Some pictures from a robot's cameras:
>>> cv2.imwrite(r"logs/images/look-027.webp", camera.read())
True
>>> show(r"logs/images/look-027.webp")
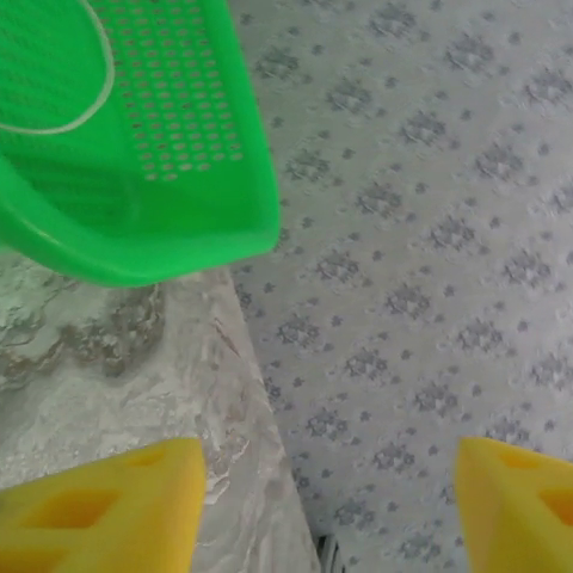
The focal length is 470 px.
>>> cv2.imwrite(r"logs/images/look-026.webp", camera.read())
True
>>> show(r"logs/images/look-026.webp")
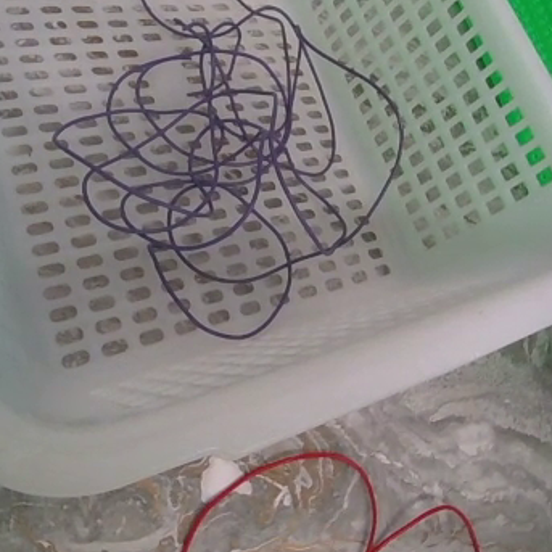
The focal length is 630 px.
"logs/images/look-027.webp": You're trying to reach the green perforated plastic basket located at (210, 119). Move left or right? left
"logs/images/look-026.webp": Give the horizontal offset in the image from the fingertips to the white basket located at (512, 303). right 7.8 cm
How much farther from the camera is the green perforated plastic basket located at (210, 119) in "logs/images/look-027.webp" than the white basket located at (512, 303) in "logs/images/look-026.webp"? 10.4 cm
